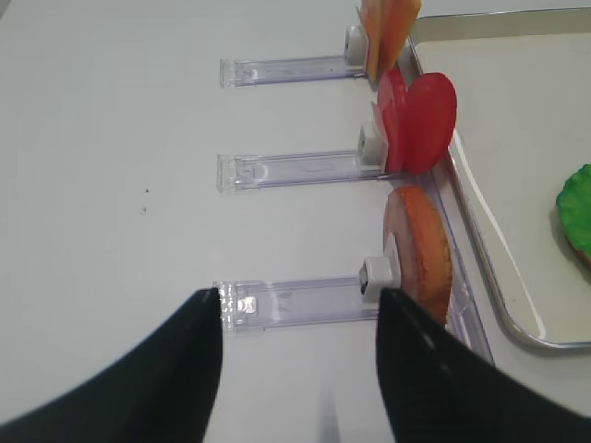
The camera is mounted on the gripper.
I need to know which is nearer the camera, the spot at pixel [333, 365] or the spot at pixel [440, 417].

the spot at pixel [440, 417]

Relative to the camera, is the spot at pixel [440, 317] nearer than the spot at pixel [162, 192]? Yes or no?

yes

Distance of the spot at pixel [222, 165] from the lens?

about 16.1 inches

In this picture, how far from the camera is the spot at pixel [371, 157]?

about 15.1 inches

